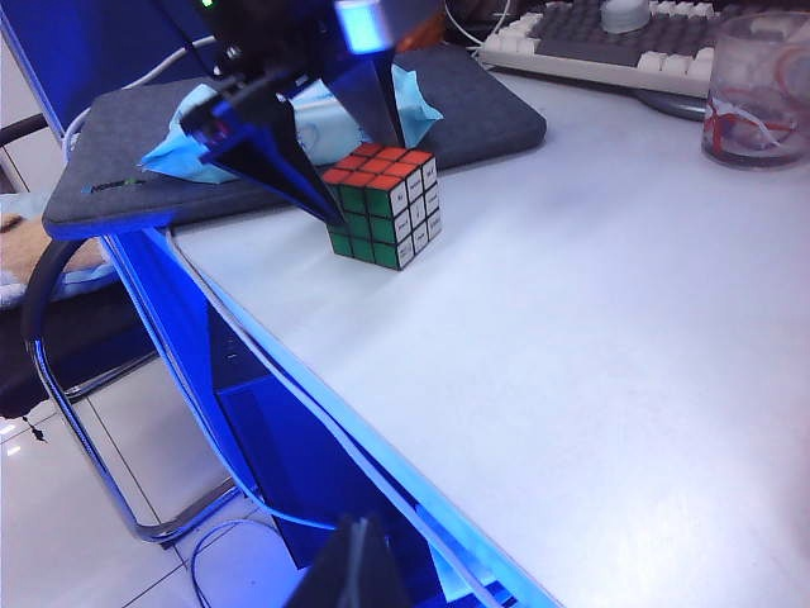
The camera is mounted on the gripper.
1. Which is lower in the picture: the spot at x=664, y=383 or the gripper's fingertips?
The gripper's fingertips.
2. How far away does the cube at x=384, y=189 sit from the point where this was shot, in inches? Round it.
14 inches.
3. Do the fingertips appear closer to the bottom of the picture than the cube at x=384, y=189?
Yes.
